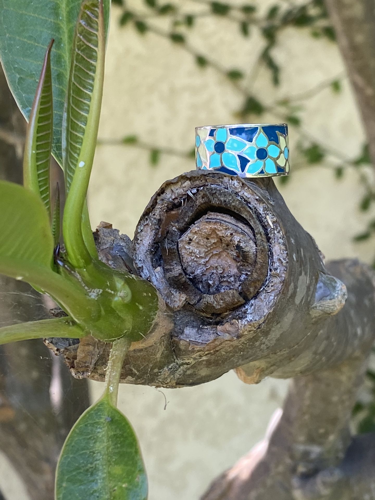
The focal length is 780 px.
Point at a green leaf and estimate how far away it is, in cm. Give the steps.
Pixel: (40, 137)
Endpoints: (47, 211), (52, 41)
Size in pixels = sqrt((52 - 47)^2 + (211 - 41)^2) = 170 px
True size: about 3.5 cm
Distance from the camera = focal length * true size / size in pixels = 780 * 3.5 / 170 = 16.1 cm
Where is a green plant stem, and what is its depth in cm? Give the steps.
Pixel: (115, 368)
Endpoints: (109, 402), (121, 337)
Size in pixels = sqrt((121 - 109)^2 + (402 - 337)^2) = 66 px
True size: about 1.4 cm
Distance from the camera = focal length * true size / size in pixels = 780 * 1.4 / 66 = 16.5 cm
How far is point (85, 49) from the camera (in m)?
0.163
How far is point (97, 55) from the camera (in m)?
0.159
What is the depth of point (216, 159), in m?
0.194
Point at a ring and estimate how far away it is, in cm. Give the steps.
Pixel: (243, 149)
Endpoints: (195, 147), (288, 151)
Size in pixels = sqrt((288 - 195)^2 + (151 - 147)^2) = 93 px
True size: about 2.3 cm
Distance from the camera = focal length * true size / size in pixels = 780 * 2.3 / 93 = 19.3 cm
